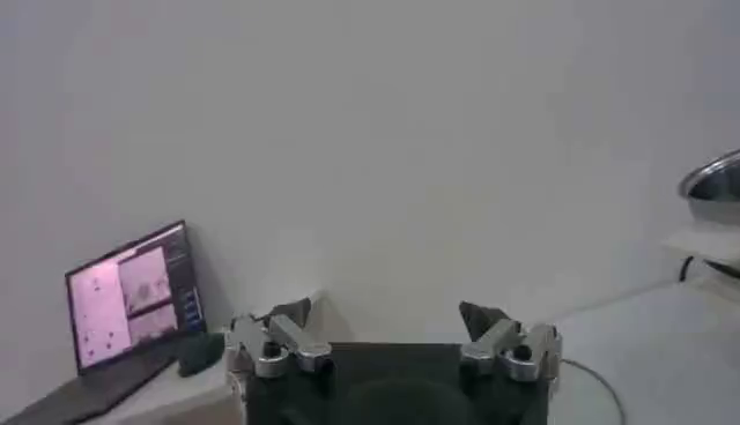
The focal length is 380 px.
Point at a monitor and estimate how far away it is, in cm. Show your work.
Location: (132, 291)
Edges: (115, 250), (148, 346)
Apparent size = sqrt((148 - 115)^2 + (346 - 250)^2) = 102 px
Physical size: about 23.1 cm
Distance from the camera = focal length * physical size / apparent size = 380 * 23.1 / 102 = 86.1 cm
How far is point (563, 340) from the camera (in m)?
0.617
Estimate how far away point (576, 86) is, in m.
0.628
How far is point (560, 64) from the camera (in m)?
0.629
